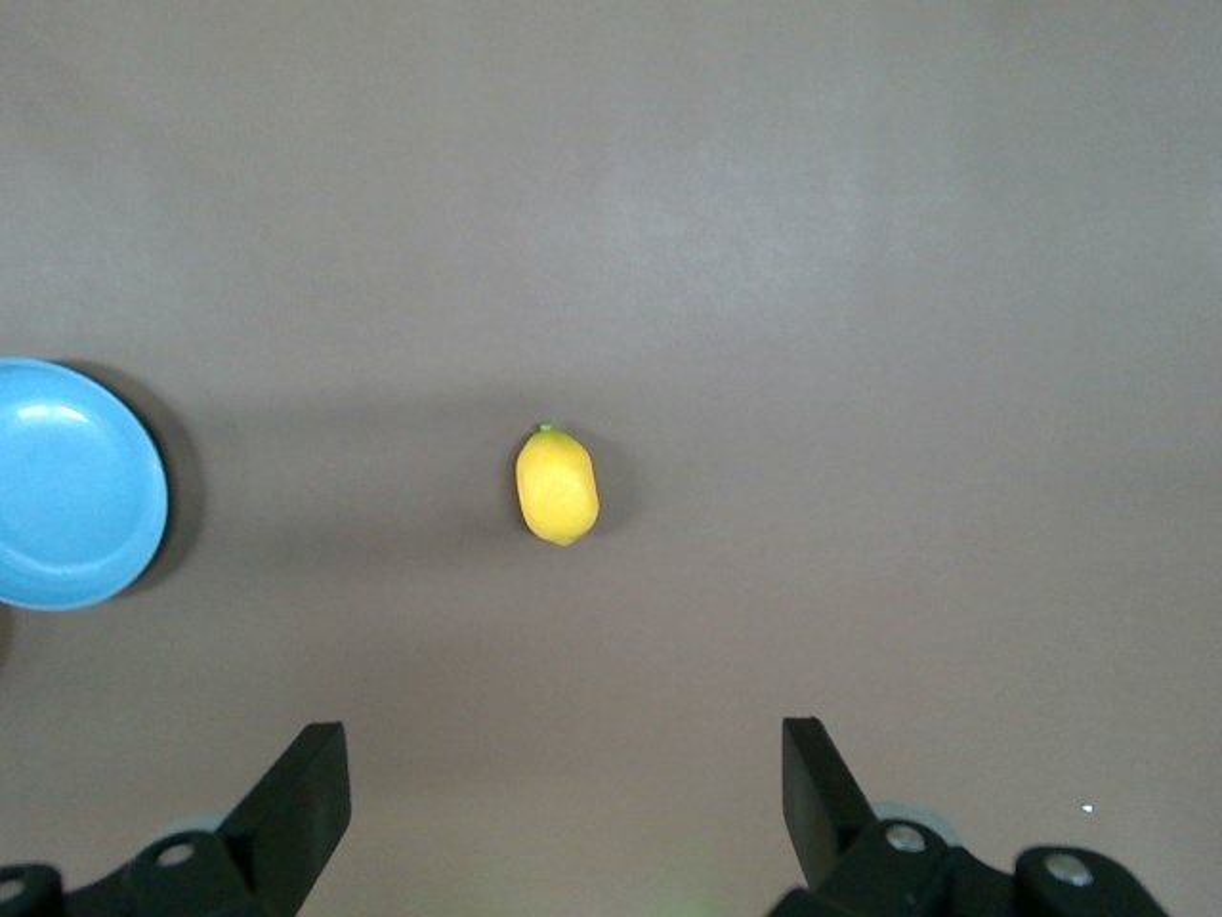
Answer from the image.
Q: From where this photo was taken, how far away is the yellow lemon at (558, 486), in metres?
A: 0.551
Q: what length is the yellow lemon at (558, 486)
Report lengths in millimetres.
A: 94
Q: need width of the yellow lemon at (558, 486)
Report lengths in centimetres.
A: 6.3
